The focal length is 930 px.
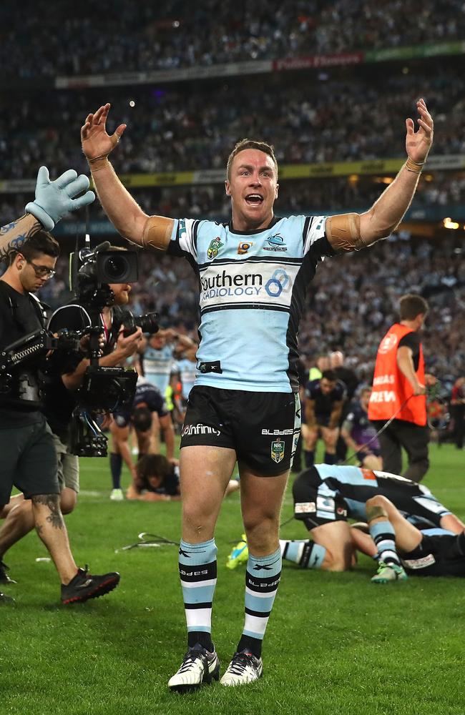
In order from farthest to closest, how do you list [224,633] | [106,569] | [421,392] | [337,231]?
[421,392], [106,569], [224,633], [337,231]

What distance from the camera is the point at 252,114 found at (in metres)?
42.6

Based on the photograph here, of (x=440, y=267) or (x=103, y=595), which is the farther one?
(x=440, y=267)

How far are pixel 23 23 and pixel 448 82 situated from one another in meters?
23.1

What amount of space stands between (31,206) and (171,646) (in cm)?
232

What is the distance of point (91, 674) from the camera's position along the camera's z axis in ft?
12.5

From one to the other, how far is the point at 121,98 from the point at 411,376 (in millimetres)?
40777

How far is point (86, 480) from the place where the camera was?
12.8 meters

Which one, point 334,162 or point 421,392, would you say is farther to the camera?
point 334,162

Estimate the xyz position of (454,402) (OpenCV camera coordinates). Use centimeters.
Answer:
(524, 105, 2200)

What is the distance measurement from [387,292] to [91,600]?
2947 cm

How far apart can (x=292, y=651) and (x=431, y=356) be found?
2594 centimetres

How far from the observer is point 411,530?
20.4 feet

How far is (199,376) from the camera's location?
12.7ft

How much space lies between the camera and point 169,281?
38.2 meters

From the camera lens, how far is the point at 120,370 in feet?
16.9

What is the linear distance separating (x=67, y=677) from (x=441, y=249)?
35412 millimetres

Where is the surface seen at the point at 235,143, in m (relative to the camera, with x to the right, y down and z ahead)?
(0.01, -0.98, 4.25)

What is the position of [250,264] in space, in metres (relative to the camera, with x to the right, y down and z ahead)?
(0.07, -0.38, 3.79)

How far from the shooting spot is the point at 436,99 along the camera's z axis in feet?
127

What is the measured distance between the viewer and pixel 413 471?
858cm

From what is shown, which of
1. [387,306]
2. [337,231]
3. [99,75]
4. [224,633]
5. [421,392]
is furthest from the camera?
[99,75]

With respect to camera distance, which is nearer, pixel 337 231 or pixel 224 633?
pixel 337 231
